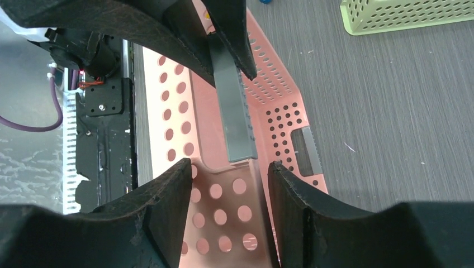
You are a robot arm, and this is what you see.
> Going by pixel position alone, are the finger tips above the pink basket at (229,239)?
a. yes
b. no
a.
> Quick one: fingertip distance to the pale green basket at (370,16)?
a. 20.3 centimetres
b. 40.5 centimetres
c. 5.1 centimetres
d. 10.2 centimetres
b.
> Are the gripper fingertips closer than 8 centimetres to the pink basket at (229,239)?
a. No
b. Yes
b.
